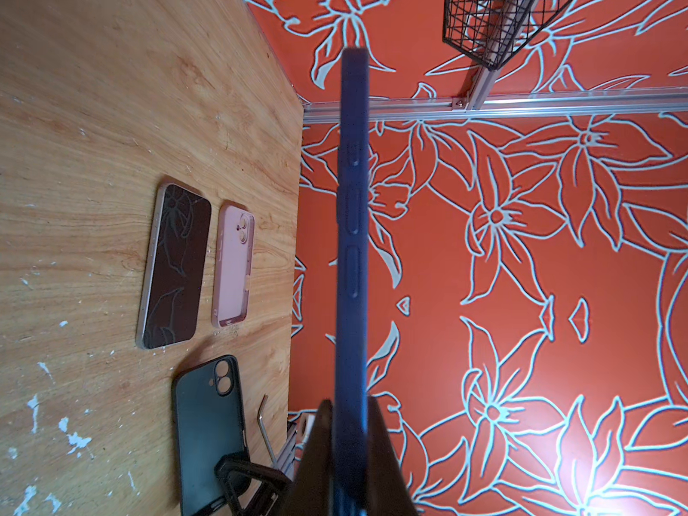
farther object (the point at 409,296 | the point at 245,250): The point at 409,296
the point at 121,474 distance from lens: 0.252 m
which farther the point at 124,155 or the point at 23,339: The point at 124,155
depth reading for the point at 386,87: 0.637 m
